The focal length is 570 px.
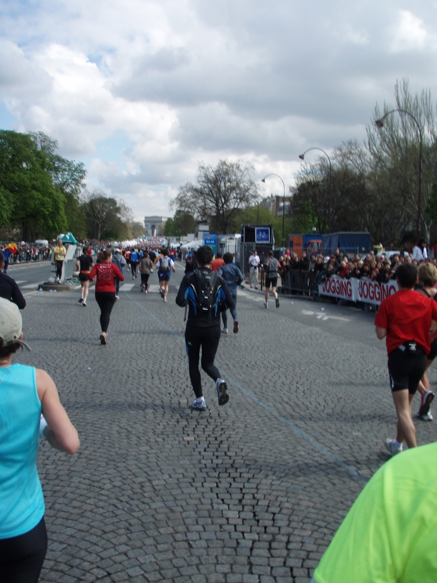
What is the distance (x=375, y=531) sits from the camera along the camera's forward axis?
117cm

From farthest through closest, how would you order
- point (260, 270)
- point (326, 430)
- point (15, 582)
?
point (260, 270) → point (326, 430) → point (15, 582)

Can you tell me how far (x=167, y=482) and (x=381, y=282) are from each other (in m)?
13.6

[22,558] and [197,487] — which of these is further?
[197,487]

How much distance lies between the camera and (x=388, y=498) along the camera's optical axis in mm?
1188

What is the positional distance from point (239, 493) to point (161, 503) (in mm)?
580

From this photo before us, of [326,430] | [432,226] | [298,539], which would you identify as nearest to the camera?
[298,539]

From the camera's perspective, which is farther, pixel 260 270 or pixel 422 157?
pixel 422 157

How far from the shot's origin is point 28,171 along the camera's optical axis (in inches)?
2726

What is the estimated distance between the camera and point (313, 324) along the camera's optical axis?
1486 centimetres

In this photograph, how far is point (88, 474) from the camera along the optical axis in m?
4.50

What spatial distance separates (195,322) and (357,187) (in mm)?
56376

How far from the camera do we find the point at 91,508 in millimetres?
3887

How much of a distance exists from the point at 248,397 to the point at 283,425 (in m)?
1.20

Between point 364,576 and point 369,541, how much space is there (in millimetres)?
68

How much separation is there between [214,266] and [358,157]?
50.8m

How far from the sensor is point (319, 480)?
443 centimetres

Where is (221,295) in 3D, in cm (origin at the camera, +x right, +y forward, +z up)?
(3, 643, -5)

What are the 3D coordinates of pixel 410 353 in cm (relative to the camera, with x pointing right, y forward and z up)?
(160, 475, -51)

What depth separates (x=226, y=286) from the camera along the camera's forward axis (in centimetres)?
649

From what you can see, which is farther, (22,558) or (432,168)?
(432,168)

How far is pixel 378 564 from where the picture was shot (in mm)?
1154

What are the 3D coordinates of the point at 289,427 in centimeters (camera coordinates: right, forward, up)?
(73, 587, -140)
